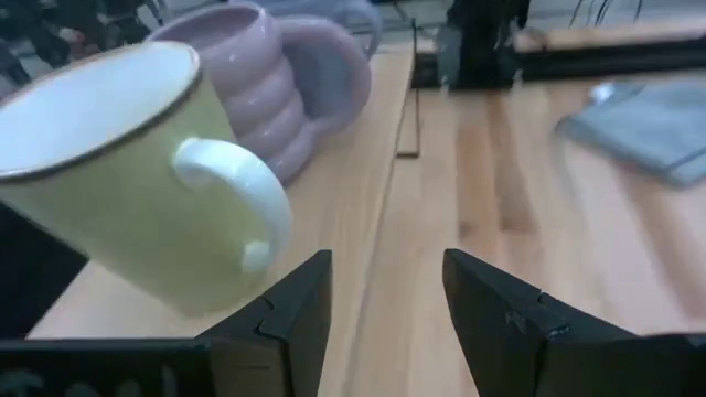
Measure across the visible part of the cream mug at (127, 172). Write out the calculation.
Actual span ~ 14.7 cm
Endpoints: (62, 70), (216, 310)
Apparent span = sqrt((216 - 62)**2 + (310 - 70)**2) = 285 px
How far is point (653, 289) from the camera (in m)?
0.311
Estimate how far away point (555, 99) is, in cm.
51.1
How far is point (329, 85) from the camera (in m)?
0.251
